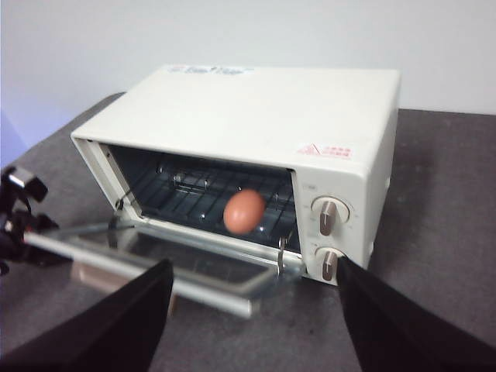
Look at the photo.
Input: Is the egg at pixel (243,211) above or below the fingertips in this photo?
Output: The egg at pixel (243,211) appears above the fingertips in the photo.
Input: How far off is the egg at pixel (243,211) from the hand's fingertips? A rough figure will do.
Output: Looks like 29 cm.
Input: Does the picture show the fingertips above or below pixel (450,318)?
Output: In the picture, the fingertips are above pixel (450,318).
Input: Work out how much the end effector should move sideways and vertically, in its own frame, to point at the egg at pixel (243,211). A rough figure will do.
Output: You'd move 1 cm to the left and 11 cm down.
